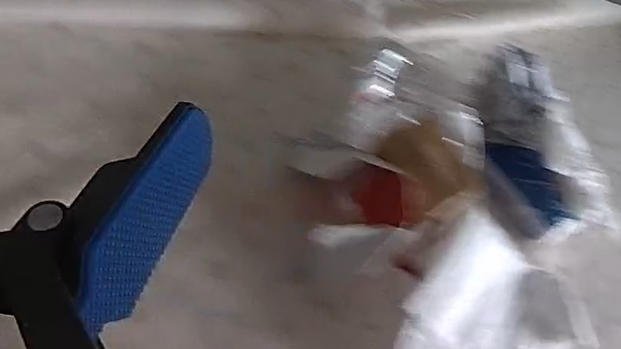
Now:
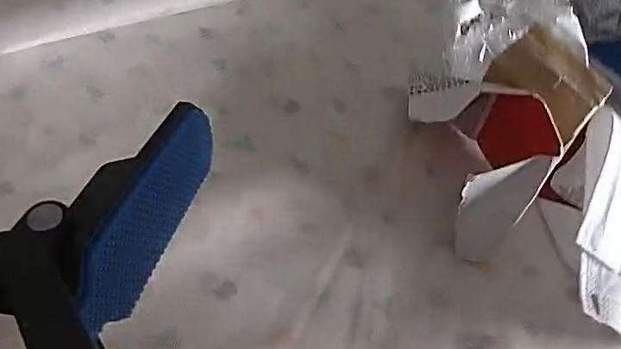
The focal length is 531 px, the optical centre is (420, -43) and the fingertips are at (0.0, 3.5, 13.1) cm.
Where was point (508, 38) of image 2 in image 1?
[402, 120]
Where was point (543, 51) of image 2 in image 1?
[421, 139]
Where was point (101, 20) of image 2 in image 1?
[55, 10]
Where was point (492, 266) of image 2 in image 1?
[339, 311]
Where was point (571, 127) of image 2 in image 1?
[430, 212]
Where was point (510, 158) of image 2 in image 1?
[372, 223]
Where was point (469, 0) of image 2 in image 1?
[368, 77]
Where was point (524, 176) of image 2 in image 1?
[381, 242]
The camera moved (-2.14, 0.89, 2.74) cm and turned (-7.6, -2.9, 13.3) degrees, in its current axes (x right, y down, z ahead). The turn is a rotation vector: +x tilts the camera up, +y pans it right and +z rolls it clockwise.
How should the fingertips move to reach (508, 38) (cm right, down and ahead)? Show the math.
In image 1: (402, 120)
Lens distortion: small
Without the rotation = (402, 120) rotated by (7.6, 2.9, -13.3) degrees = (458, 43)
Parallax in x = 458 - 508 = -50 px
Pixels from centre = 458 - 420 = 38 px
Depth = (focal length × move right - pixels from centre × move ahead) / parallax = (531 × (-2.14) - 38 × 2.74) / (-50) = (-1136.34 - 104.12) / (-50) = -1240.46 / (-50) = 24.8 cm
Right of the camera = (x - centre x) × depth / focal length = (508 - 420) × 24.8 / 531 = 4.1 cm
Down from the camera = (y - centre y) × depth / focal length = (38 - (-43)) × 24.8 / 531 = 3.8 cm
Offset = (right, down, depth) - fingertips = (4.1, 3.8, 24.8) - (0.0, 3.5, 13.1) = (4.1, 0.3, 11.7) cm
Between the fingers? no
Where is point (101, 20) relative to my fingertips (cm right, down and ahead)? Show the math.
In image 1: (55, 10)
Lens distortion: too large to triangulate
Estimated depth ≈ 20.6 cm
Right of the camera ≈ -14.3 cm
Down from the camera ≈ 2.8 cm
Offset = (right, down, depth) - fingertips = (-14.3, 2.8, 20.6) - (0.0, 3.5, 13.1) = (-14.3, -0.7, 7.5) cm
Between the fingers? no
